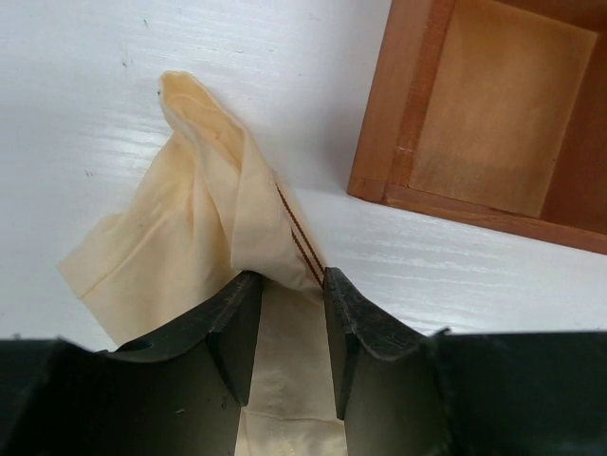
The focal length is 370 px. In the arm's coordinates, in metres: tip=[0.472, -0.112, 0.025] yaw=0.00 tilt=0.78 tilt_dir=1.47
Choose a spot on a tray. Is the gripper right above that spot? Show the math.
Tray: at (379, 142)
Going straight down, the gripper lands at: (291, 273)
Error right in the image ≈ 0.028 m
Error up in the image ≈ 0.048 m
Image right, in the arm's axes = (cos(yaw), sin(yaw)) = (cos(0.00), sin(0.00)) = (1.000, 0.000)
Image up, in the arm's axes = (-sin(yaw), cos(yaw)) = (0.000, 1.000)
Move = error right · image right + error up · image up = 0.028 · (1.000, 0.000) + 0.048 · (0.000, 1.000) = (0.028, 0.048) m
Goal = tip + move = (0.472, -0.112) + (0.028, 0.048) = (0.500, -0.064) m
Length of the move = √(0.028² + 0.048²) = 0.056 m
Lined up (within 0.02 m)? 0.056 ≥ 0.02, so no
